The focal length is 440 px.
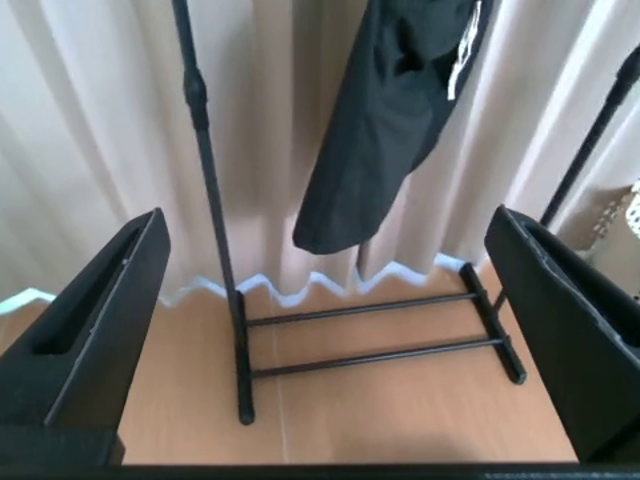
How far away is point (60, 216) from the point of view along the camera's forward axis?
43.05 inches

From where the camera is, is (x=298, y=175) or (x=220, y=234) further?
(x=298, y=175)

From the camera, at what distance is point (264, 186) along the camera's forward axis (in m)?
1.106

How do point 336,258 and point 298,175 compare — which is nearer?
point 298,175

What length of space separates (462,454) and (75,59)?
1.233 meters

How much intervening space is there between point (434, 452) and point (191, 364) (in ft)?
2.275

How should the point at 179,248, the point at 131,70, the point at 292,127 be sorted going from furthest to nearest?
the point at 179,248
the point at 292,127
the point at 131,70

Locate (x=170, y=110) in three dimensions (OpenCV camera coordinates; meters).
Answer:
(-0.322, -0.278, 0.915)

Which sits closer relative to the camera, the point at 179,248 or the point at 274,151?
the point at 274,151

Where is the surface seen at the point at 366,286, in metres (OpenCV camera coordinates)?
(0.146, 0.149, 1.434)

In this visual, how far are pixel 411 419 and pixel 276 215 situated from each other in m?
0.644

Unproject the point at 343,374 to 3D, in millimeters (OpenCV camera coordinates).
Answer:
(63, 378, 1236)

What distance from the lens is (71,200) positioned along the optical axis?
1058mm

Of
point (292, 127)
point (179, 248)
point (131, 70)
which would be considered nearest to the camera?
point (131, 70)

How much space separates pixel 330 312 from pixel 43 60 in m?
0.969

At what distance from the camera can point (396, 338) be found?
51.95 inches

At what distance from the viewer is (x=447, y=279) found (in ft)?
4.832

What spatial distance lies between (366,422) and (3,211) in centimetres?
107.3

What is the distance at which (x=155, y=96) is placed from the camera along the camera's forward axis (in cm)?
89.3

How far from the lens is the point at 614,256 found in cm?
132.7

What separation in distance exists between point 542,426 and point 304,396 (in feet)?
2.047

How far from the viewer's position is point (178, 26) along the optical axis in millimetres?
569

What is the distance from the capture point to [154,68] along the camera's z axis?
33.31 inches
